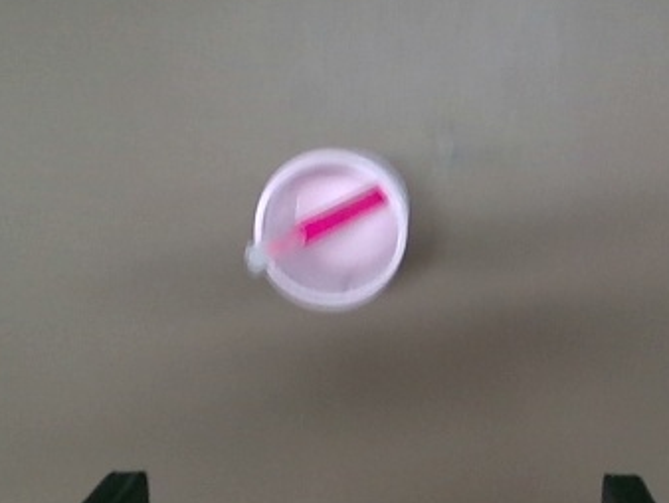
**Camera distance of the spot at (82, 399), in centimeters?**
60.9 cm.

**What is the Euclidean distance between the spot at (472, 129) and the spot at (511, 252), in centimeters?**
9.3 cm.

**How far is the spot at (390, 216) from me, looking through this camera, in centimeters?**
51.7 cm.

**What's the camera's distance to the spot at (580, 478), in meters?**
0.572 m.

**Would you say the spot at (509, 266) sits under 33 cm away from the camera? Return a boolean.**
False

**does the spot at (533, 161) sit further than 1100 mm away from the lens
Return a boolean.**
False

